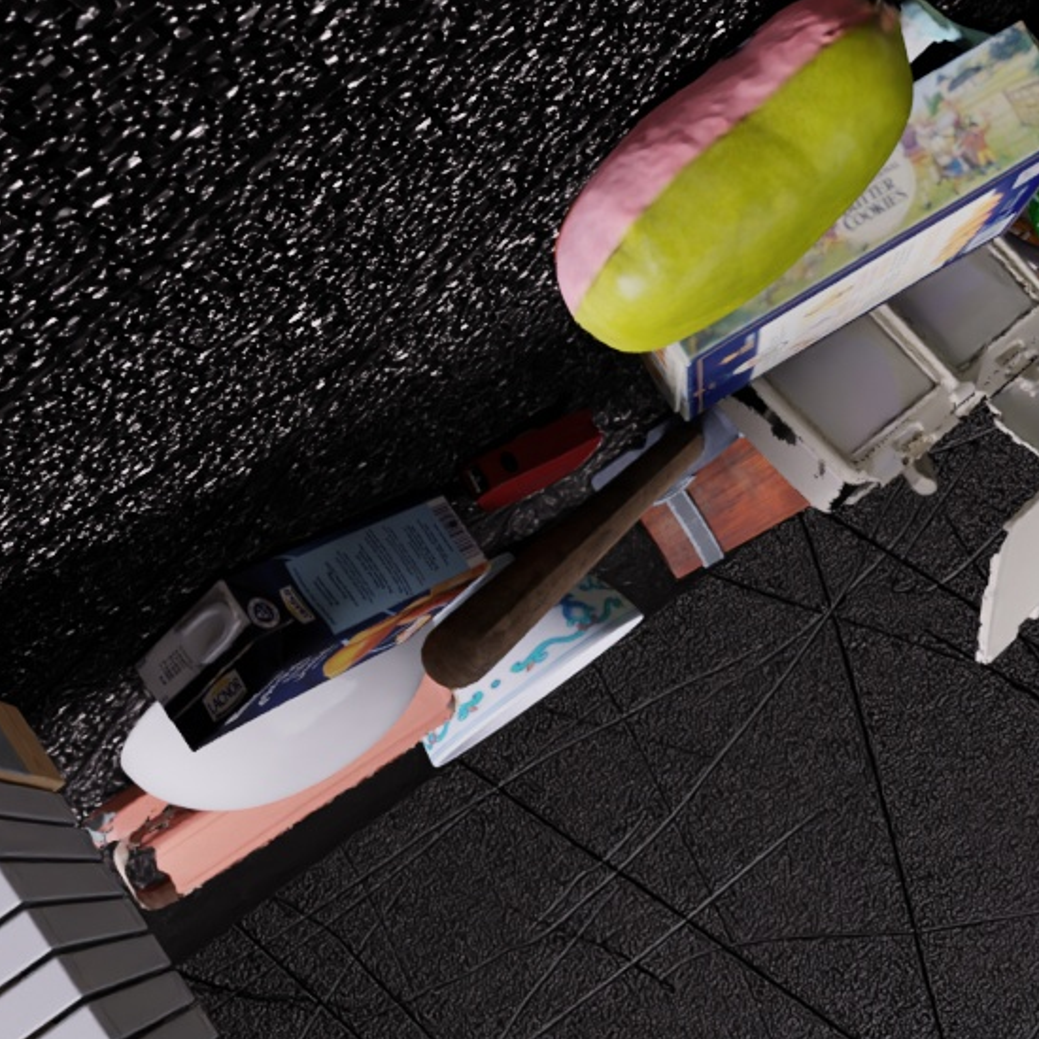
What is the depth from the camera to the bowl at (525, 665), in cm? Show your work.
Edges: (428, 758), (622, 592)
True size across the line of sight ~ 14.4 cm
Size in the image = sqrt((622 - 428)**2 + (758 - 592)**2) = 255 px
Focal length ~ 1730 px
Depth = focal length * true size / size in the image = 1730 * 14.4 / 255 = 97.7 cm
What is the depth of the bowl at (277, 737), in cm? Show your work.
Edges: (122, 766), (432, 684)
True size across the line of sight ~ 13.8 cm
Size in the image = sqrt((432 - 122)**2 + (766 - 684)**2) = 321 px
Depth = focal length * true size / size in the image = 1730 * 13.8 / 321 = 74.4 cm
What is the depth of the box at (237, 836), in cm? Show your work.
Edges: (118, 872), (432, 677)
True size across the line of sight ~ 18.1 cm
Size in the image = sqrt((432 - 118)**2 + (872 - 677)**2) = 370 px
Depth = focal length * true size / size in the image = 1730 * 18.1 / 370 = 84.6 cm
